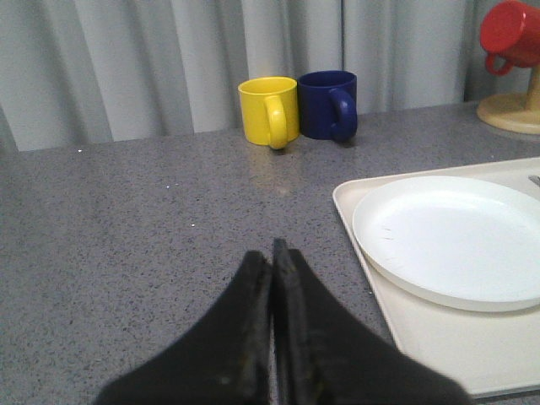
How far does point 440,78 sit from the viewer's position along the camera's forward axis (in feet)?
2.217

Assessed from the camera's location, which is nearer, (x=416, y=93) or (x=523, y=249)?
(x=523, y=249)

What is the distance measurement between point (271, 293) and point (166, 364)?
49 mm

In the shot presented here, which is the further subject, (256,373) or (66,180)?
(66,180)

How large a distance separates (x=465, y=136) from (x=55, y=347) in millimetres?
547

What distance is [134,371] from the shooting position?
62mm

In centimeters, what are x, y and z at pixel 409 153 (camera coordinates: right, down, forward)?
(18.5, -4.0, 55.3)

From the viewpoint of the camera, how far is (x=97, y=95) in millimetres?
666

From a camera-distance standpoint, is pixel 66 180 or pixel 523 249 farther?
pixel 66 180

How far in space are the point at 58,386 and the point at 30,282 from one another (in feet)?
0.447

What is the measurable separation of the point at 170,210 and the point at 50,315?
16.7 cm

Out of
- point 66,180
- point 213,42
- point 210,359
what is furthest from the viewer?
point 213,42

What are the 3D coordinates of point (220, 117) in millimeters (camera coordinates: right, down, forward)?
(-84, -110, 690)

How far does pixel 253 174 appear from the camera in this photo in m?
0.539

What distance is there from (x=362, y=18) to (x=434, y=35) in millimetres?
119

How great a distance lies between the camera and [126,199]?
0.510m

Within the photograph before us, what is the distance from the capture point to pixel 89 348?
31.4 centimetres

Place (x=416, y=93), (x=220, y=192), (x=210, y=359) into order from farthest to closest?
(x=416, y=93) → (x=220, y=192) → (x=210, y=359)

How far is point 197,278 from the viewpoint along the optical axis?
0.371 meters

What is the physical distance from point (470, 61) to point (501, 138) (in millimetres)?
175

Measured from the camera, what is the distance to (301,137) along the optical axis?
0.632 metres

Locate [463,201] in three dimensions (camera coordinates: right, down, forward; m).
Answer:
(0.201, 0.018, 0.434)

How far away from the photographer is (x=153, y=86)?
66.8cm
